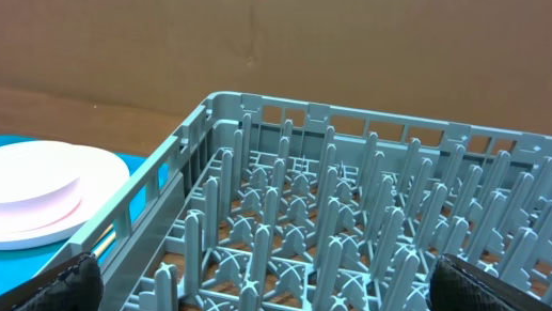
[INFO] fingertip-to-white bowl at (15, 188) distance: 0.324 metres
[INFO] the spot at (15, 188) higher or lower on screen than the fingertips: higher
